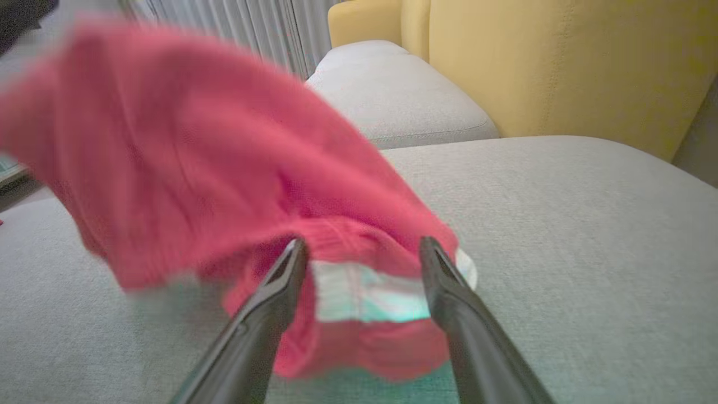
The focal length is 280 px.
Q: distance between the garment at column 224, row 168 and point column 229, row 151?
0.9 cm.
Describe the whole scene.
A reddish-pink piece of fabric with a pale, whitish band is on a light grey cushioned surface, with one part of it lifted and blurred. Two dark gripper fingers reach in from the bottom edge, on either side of the pale band. Behind are a yellow upholstered backrest, another light grey cushion and grey curtains.
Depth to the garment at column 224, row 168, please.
13.5 cm.
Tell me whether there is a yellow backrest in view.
Yes, there is a yellow backrest in view.
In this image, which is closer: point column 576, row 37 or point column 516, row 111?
Point column 576, row 37.
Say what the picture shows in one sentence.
A two-fingered gripper is at a reddish-pink cloth with a pale band on a grey and yellow sofa.
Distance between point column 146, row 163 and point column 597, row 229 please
30.1 cm.
